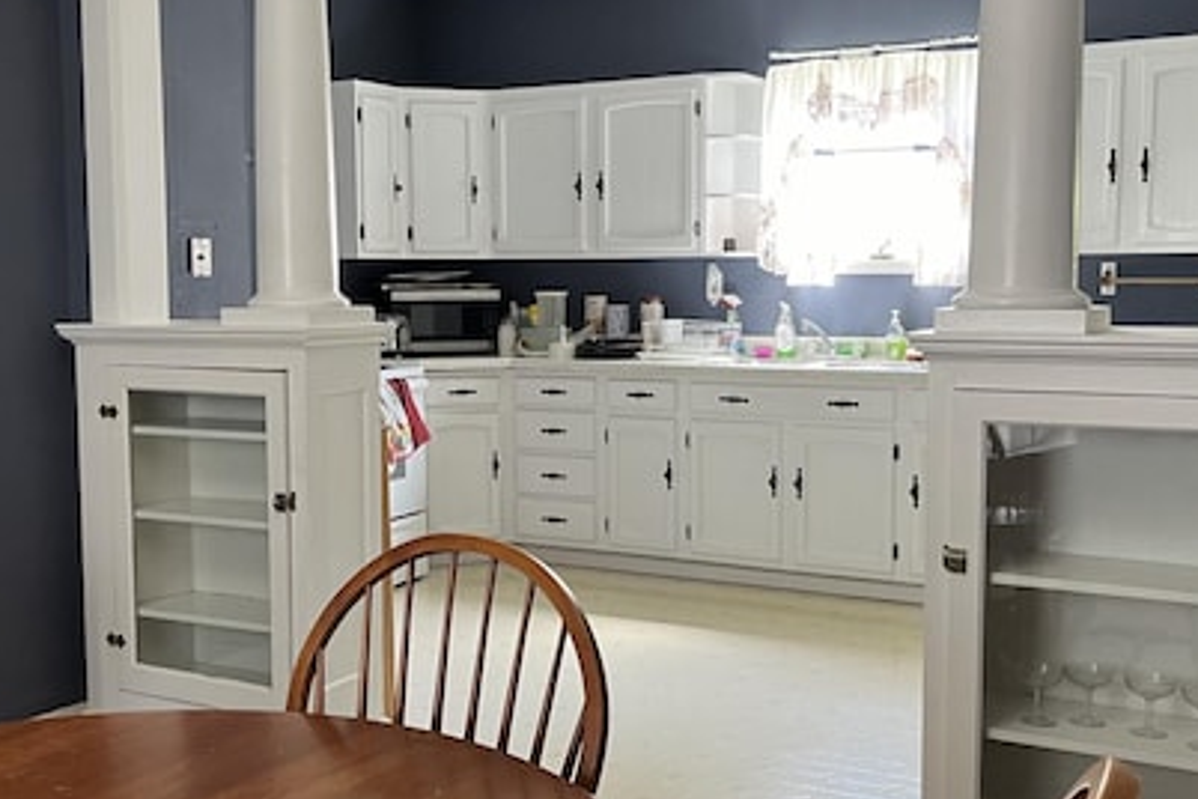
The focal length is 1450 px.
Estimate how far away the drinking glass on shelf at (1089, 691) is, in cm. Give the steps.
Endpoints: (1089, 659), (1090, 729)
Actual span ≈ 13.4 cm
Apparent span = sqrt((1090 - 1089)^2 + (729 - 659)^2) = 70 px
Depth = focal length * actual span / apparent span = 1450 * 13.4 / 70 = 277.6 cm
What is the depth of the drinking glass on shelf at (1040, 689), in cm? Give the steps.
Endpoints: (1044, 659), (1038, 727)
Actual span ≈ 13.2 cm
Apparent span = sqrt((1044 - 1038)^2 + (727 - 659)^2) = 68 px
Depth = focal length * actual span / apparent span = 1450 * 13.2 / 68 = 281.5 cm
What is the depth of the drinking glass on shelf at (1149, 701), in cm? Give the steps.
Endpoints: (1150, 667), (1150, 739)
Actual span ≈ 13.6 cm
Apparent span = 739 - 667 = 72 px
Depth = focal length * actual span / apparent span = 1450 * 13.6 / 72 = 273.9 cm
